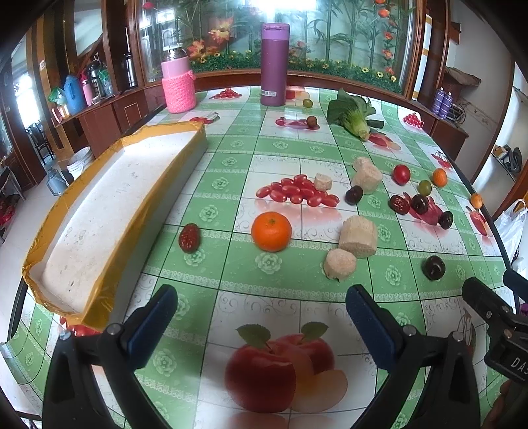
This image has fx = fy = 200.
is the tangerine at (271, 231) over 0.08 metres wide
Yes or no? No
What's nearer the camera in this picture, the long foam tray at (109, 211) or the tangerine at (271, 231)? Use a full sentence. Of the two, the long foam tray at (109, 211) and the tangerine at (271, 231), the one nearest the camera is the tangerine.
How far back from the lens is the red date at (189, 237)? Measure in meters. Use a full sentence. In camera coordinates, the red date at (189, 237) has a depth of 0.175 metres.
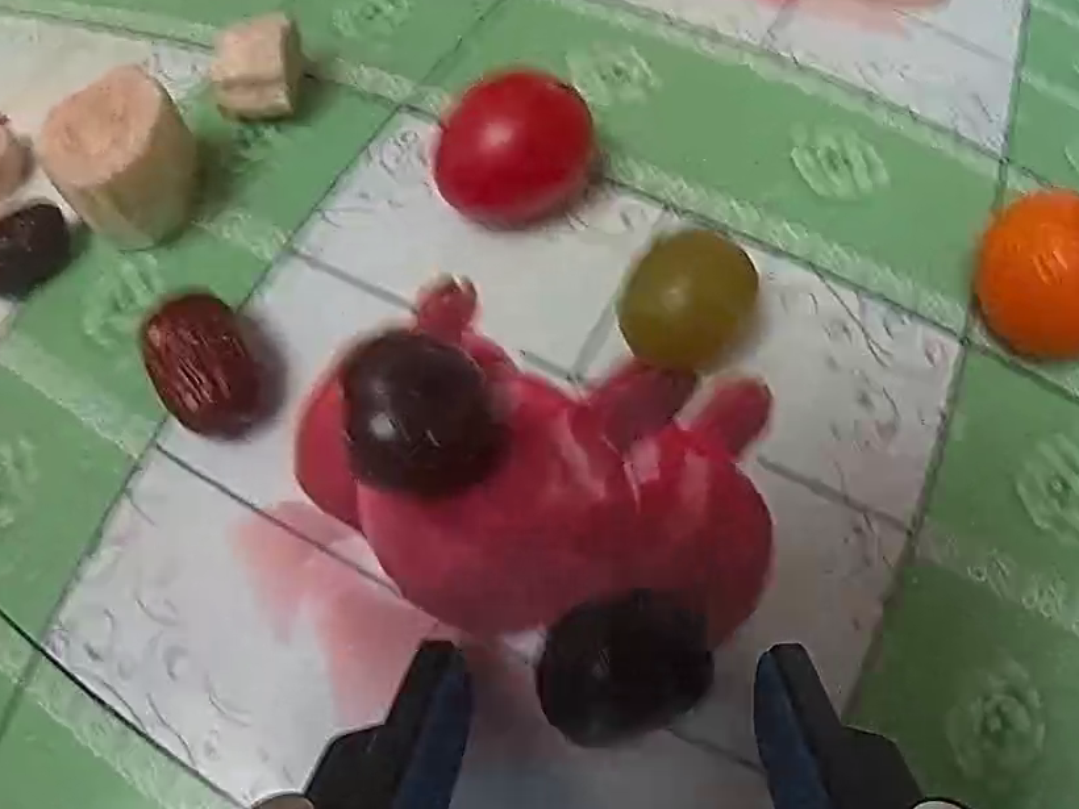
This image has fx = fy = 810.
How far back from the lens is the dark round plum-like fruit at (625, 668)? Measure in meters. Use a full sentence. In camera coordinates, the dark round plum-like fruit at (625, 668) has a depth of 0.110 metres.
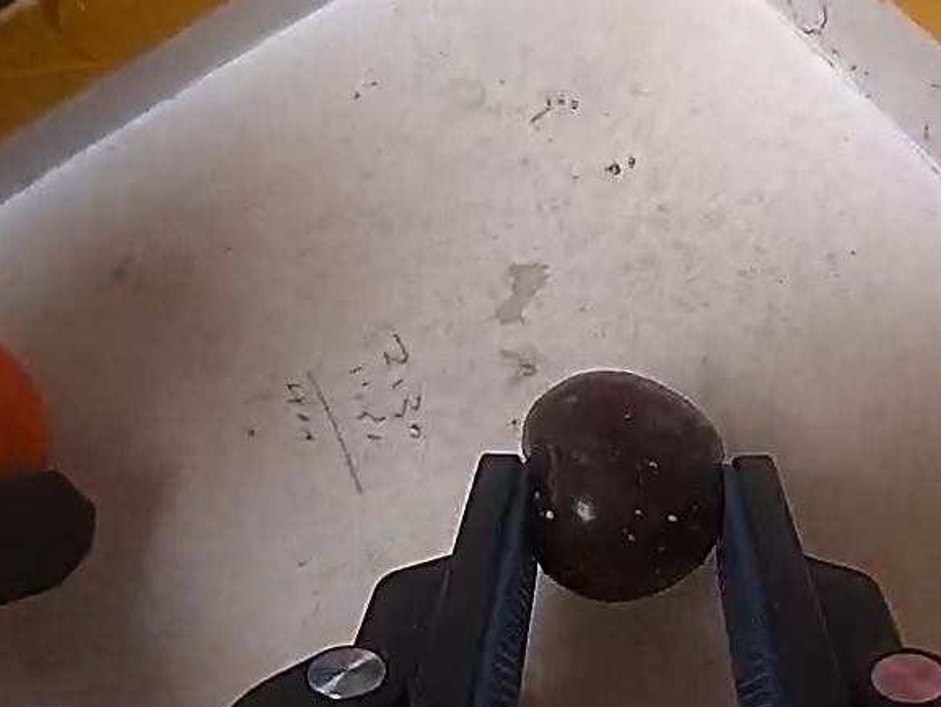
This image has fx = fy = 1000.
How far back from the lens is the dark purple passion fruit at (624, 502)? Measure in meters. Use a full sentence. In camera coordinates, the dark purple passion fruit at (624, 502) has a depth of 0.110 metres.
